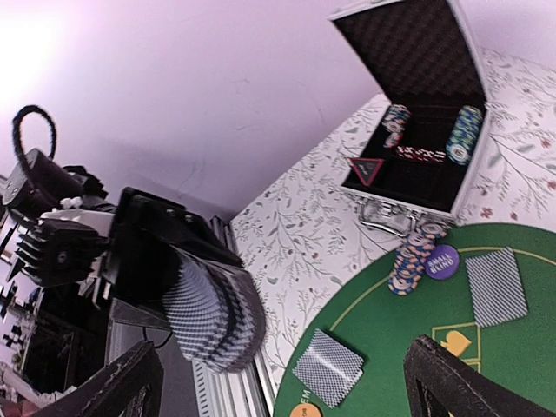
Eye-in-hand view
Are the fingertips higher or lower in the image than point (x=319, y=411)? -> In the image, the fingertips appear higher than point (x=319, y=411).
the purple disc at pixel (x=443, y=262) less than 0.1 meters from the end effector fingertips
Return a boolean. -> False
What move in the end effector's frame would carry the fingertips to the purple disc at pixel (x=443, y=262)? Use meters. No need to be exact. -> Shift 0.20 meters to the right, 0.11 meters down and 0.20 meters forward.
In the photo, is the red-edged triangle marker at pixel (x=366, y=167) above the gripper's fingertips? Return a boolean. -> True.
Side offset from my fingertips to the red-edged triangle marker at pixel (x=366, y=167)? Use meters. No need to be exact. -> Just about 0.15 meters to the right.
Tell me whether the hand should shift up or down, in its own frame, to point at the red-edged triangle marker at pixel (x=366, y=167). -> Move the gripper down.
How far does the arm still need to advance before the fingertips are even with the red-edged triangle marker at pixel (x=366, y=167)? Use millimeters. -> 398 millimeters forward.
